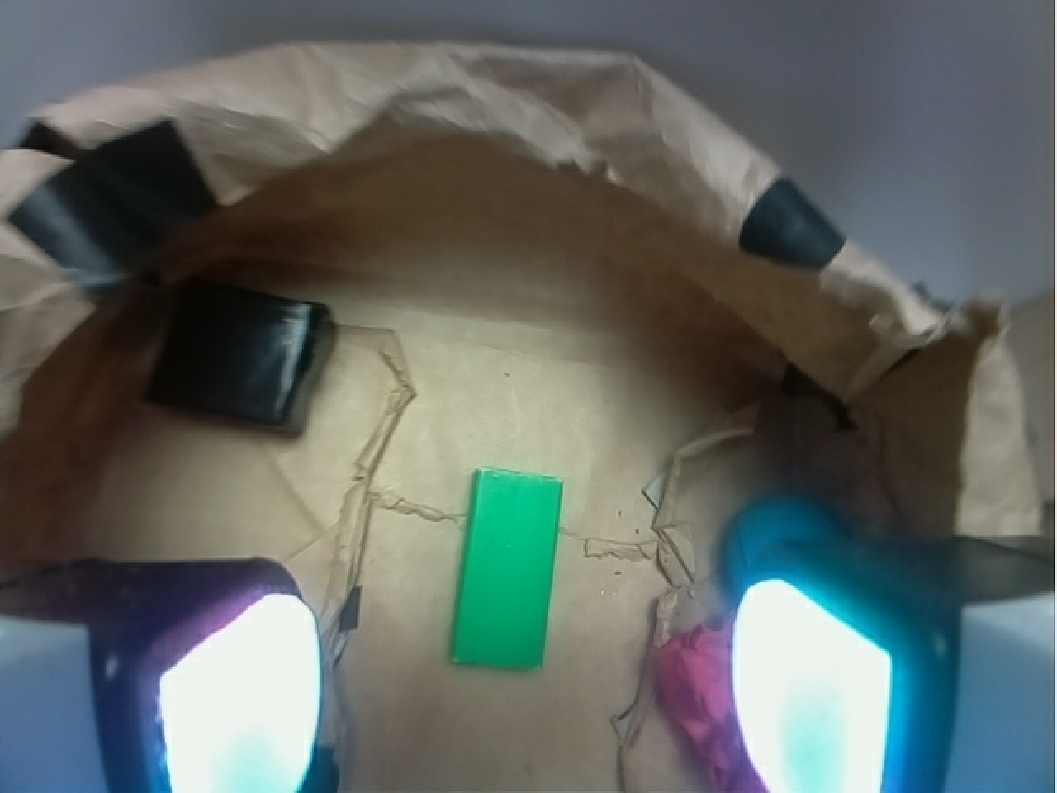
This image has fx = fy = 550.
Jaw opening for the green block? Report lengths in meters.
roughly 0.031 m
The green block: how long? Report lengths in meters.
around 0.062 m
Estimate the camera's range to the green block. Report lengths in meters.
It's 0.174 m away.
